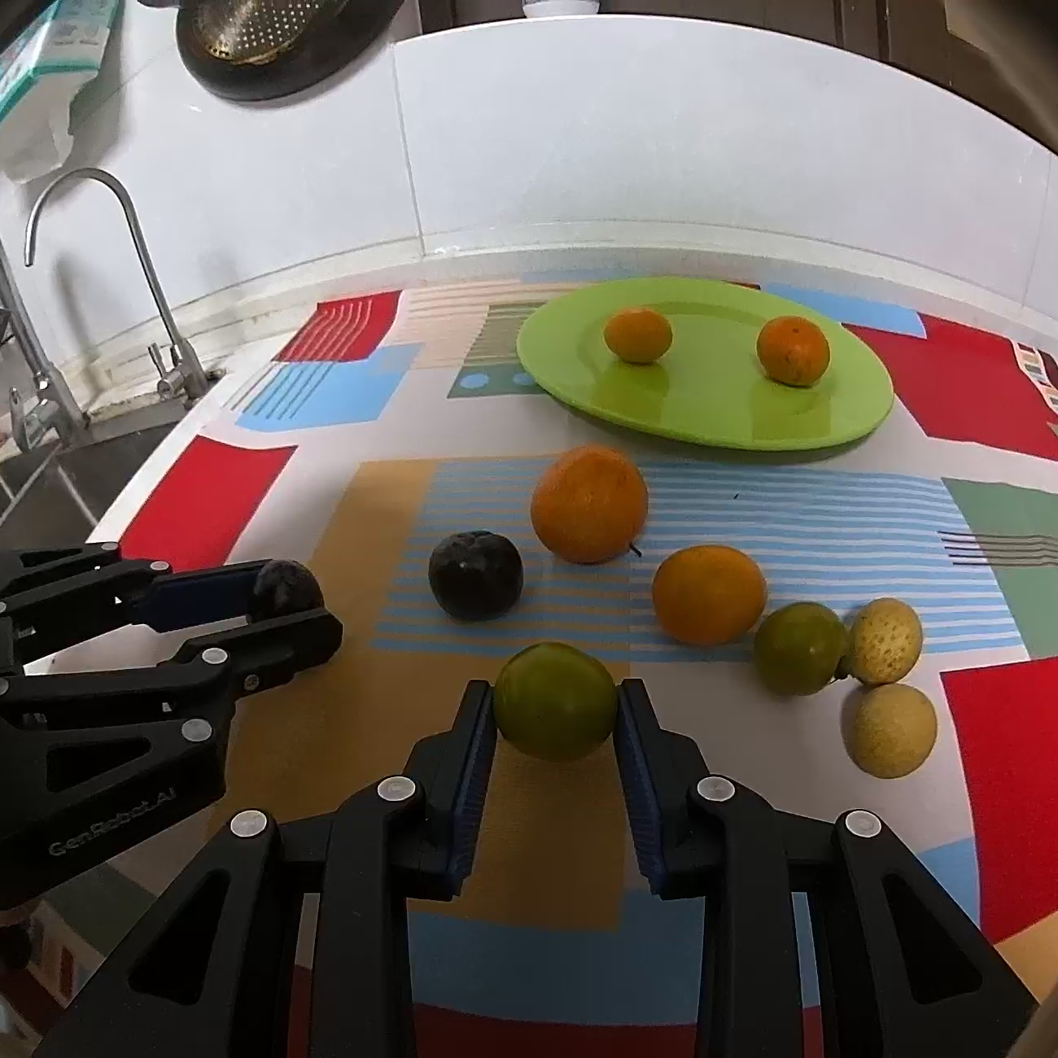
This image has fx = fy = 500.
By the rule that equal-sized things look smaller with distance, which of two equal-sized objects at these positions would seem largest, the large orange at (589,501) or the small oval orange fruit at (793,351)? -> the large orange
Looking from the camera, where would a wedge on the large orange at (589,501) stop it from drifting sideways into the small oval orange fruit at (793,351), left or right? -> right
If a lamp at the camera lit two equally pale objects, which would get more light, the large orange at (589,501) or the small oval orange fruit at (793,351)? -> the large orange
If the lime green plate at (707,391) is the target, which direction of camera turn would correct the aim, right or left? -> right
Poking the lime green plate at (707,391) so it moves away from the image's vertical centre line: left or right side? -> left
If the image is turned a quarter turn counterclockwise, does the small oval orange fruit at (793,351) end up lower or higher than the large orange at (589,501)? -> higher
